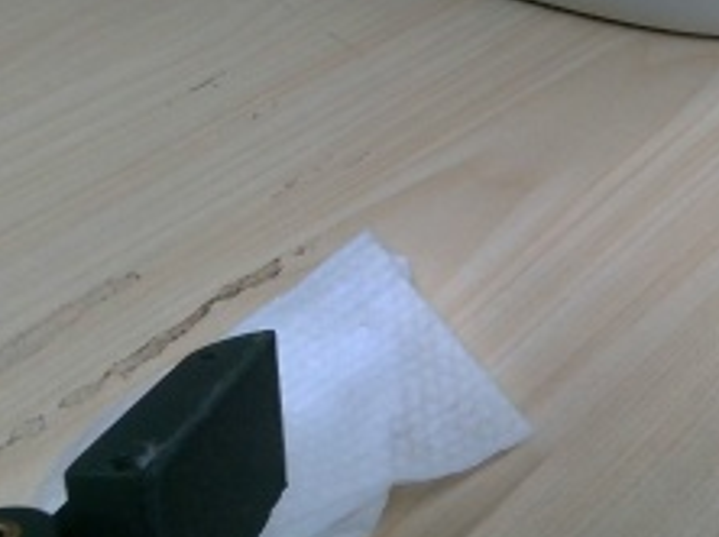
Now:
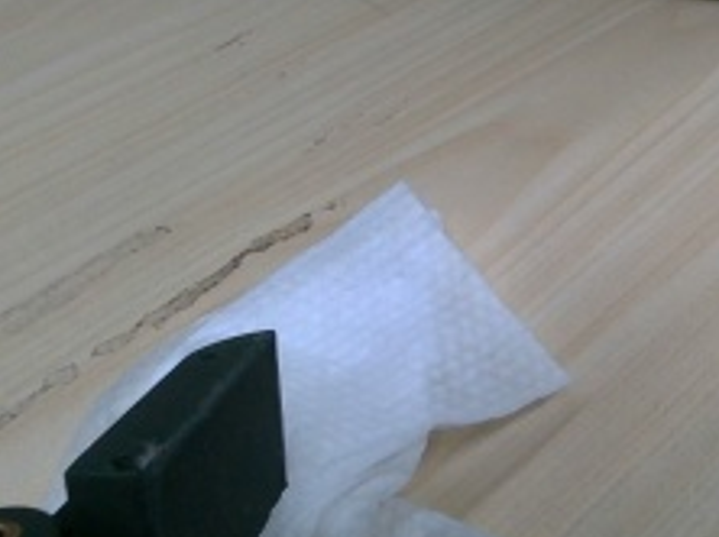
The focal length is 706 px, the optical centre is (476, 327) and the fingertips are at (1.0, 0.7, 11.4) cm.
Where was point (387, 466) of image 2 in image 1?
[346, 524]
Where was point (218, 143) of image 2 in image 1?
[190, 187]
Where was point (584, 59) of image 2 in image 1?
[554, 98]
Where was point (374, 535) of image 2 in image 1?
out of view
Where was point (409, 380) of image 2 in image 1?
[372, 433]
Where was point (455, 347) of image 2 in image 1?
[418, 399]
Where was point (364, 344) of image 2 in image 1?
[328, 396]
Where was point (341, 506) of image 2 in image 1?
out of view
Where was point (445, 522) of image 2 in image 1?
out of view
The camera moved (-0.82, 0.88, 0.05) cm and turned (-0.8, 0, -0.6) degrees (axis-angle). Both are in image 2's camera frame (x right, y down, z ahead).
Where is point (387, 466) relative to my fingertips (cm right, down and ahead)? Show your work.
Same point in image 1: (346, 524)
Lens distortion: small
With the camera's turn undone = (346, 524) rotated by (0.8, 0, 0.6) degrees = (344, 512)
Disparity in y = 512 - 466 = 46 px
Pixels from centre = 512 - 327 = 185 px
Depth = (focal length * move down - pixels from centre * move ahead) / disparity = (706 * 0.88 - 185 * 0.05) / 46 = (621.28 - 9.25) / 46 = 612.03 / 46 = 13.3 cm
Right of the camera = (x - centre x) * depth / focal length = (387 - 476) * 13.3 / 706 = -1.7 cm
Down from the camera = (y - centre y) * depth / focal length = (466 - 327) * 13.3 / 706 = 2.6 cm
From the fingertips = (right, down, depth) - fingertips = (-1.7, 2.6, 13.3) - (1.0, 0.7, 11.4) = (-2.7, 1.9, 1.9) cm
Between the fingers? no
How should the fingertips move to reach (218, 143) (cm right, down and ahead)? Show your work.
Same point in image 1: (190, 187)
Lens distortion: small
With the camera's turn undone = (190, 187) rotated by (0.8, 0, 0.6) degrees = (191, 174)
Disparity in y = 174 - 143 = 31 px
Pixels from centre = 174 - 327 = -153 px
Depth = (focal length * move down - pixels from centre * move ahead) / disparity = (706 * 0.88 - (-153) * 0.05) / 31 = (621.28 - (-7.65)) / 31 = 628.93 / 31 = 20.3 cm
Right of the camera = (x - centre x) * depth / focal length = (218 - 476) * 20.3 / 706 = -7.4 cm
Down from the camera = (y - centre y) * depth / focal length = (143 - 327) * 20.3 / 706 = -5.3 cm
From the fingertips = (right, down, depth) - fingertips = (-7.4, -5.3, 20.3) - (1.0, 0.7, 11.4) = (-8.4, -6.0, 8.9) cm
Between the fingers? no
